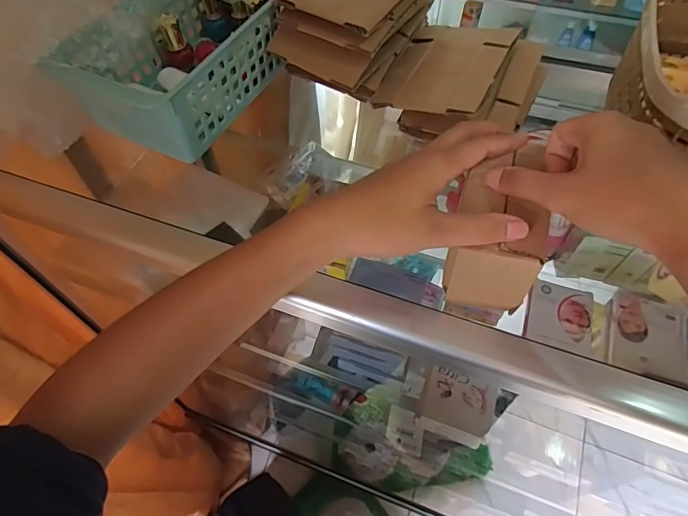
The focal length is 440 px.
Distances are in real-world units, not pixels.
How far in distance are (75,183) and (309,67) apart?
42.5cm

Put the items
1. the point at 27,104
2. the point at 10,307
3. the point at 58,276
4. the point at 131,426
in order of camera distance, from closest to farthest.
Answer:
the point at 131,426 → the point at 27,104 → the point at 10,307 → the point at 58,276

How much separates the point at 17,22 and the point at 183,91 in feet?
0.533

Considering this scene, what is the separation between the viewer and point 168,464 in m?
0.939

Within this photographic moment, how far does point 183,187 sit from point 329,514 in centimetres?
86.8

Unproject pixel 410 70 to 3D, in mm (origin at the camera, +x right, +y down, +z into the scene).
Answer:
(65, -183, 423)

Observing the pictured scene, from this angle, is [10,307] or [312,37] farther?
[10,307]

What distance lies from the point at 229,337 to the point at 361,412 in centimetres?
102.0

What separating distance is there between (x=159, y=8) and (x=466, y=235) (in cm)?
40.2

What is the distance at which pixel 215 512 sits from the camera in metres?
1.114

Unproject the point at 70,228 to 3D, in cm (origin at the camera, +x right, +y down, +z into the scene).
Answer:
(-39.4, -4.3, 62.7)

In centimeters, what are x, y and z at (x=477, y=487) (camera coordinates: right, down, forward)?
(33.2, 56.7, 115.7)

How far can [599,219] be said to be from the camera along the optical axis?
0.224 meters

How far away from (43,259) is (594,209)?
2.232ft

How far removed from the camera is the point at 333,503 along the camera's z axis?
113.4 centimetres

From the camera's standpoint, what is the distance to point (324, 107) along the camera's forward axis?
156.2cm

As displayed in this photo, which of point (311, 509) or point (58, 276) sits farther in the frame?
point (311, 509)

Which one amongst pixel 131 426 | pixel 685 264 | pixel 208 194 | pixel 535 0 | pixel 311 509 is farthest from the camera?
pixel 535 0

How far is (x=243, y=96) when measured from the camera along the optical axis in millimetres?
433

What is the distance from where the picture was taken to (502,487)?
1.144 meters

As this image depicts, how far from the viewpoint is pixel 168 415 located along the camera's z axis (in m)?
1.104

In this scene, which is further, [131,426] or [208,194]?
[208,194]

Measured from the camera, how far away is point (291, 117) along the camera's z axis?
801 mm
